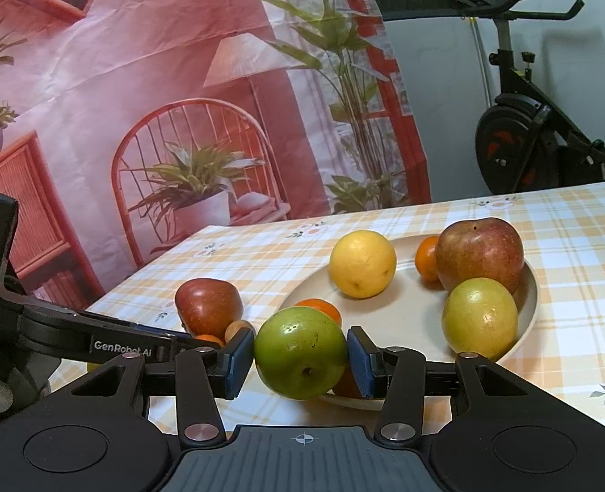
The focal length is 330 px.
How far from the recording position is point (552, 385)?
131mm

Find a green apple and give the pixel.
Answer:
(300,351)

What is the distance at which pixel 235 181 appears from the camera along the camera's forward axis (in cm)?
80.4

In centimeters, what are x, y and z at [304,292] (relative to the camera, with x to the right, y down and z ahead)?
(0.2, 4.0, 28.6)

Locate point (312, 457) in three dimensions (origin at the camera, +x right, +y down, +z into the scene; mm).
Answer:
(2, 37, 50)

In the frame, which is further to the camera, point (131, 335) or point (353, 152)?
point (353, 152)

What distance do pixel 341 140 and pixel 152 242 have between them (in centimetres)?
57.1

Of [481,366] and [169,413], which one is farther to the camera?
[169,413]

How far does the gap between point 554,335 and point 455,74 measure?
1.520 m

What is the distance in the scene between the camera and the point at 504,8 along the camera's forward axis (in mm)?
653

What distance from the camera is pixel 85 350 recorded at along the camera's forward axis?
127 mm

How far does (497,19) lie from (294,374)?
1.313 meters

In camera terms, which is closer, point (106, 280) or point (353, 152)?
point (106, 280)

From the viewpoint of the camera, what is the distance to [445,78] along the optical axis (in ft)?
4.255

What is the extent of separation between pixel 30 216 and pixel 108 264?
240mm

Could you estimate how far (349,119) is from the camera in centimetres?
89.6

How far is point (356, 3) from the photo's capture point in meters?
0.816

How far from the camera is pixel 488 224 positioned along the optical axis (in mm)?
197
